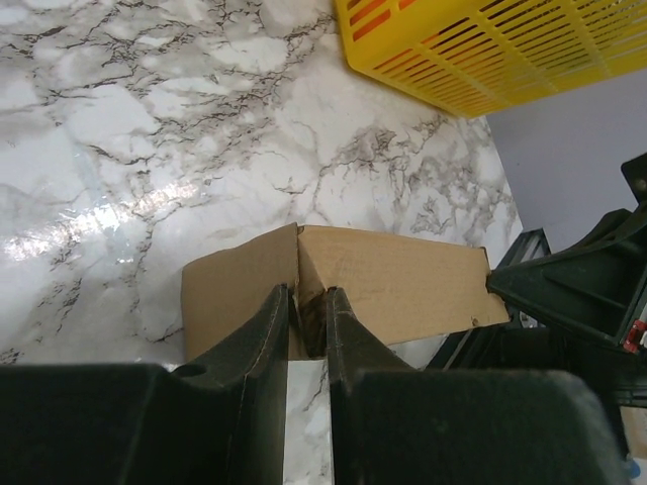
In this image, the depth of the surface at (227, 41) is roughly 262 mm.
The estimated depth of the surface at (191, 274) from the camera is 203 mm.
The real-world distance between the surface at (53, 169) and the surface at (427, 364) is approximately 319 mm.
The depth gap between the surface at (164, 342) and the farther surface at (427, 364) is 167 mm.
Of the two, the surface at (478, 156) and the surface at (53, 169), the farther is the surface at (478, 156).
